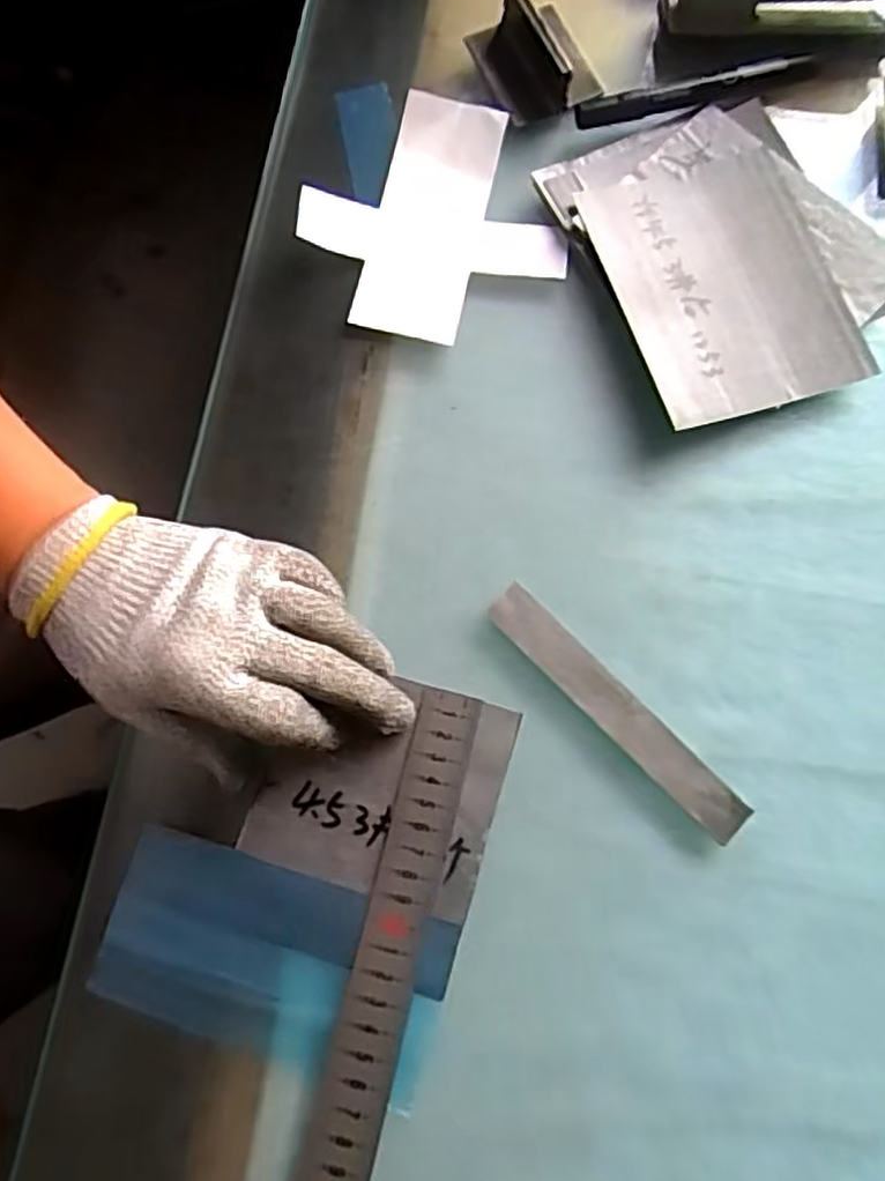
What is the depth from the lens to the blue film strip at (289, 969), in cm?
32.7
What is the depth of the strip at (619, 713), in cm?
35.5
